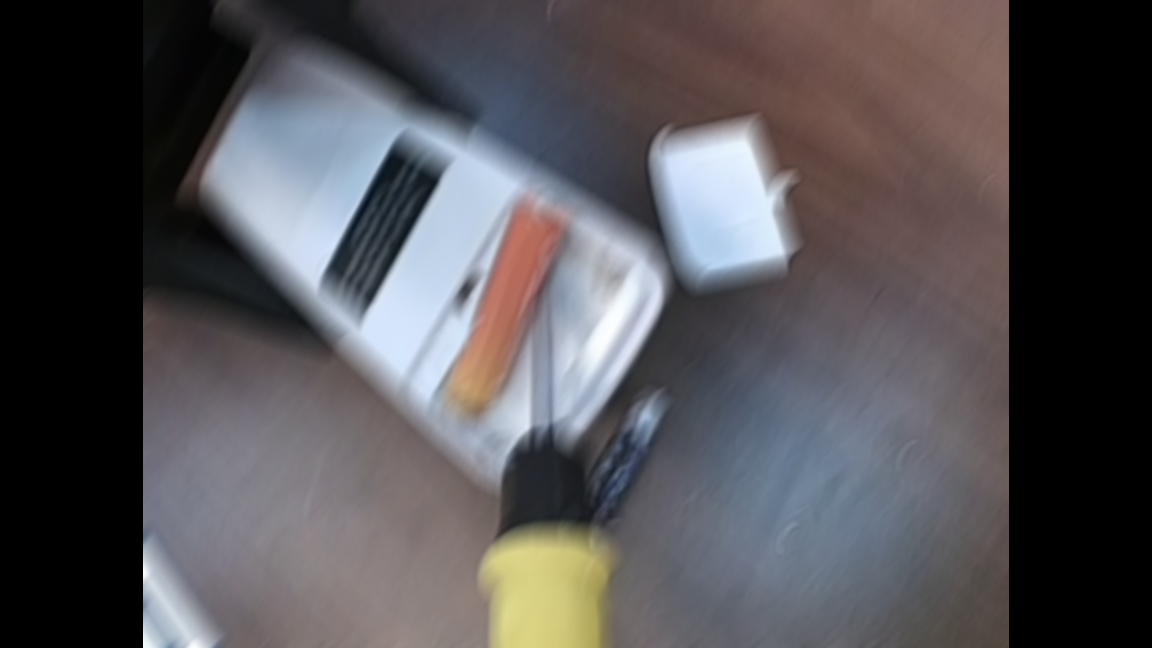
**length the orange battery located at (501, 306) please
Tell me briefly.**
Estimated 4.4 cm.

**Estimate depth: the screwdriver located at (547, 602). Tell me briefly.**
About 8.7 cm from the camera.

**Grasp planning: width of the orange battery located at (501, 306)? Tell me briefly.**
I'd put it at 1.1 cm.

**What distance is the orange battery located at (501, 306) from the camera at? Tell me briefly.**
Close to 13.7 cm.

